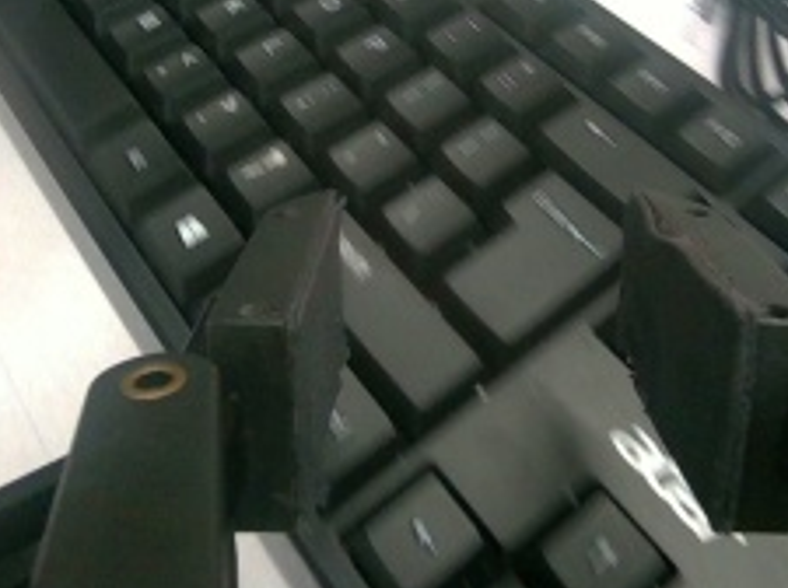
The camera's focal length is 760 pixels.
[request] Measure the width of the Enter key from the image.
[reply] Looks like 0.8 inches.
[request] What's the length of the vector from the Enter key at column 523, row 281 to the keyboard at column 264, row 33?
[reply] It comes to 3.5 inches.
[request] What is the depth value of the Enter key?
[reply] The camera is 5.5 inches from the Enter key.
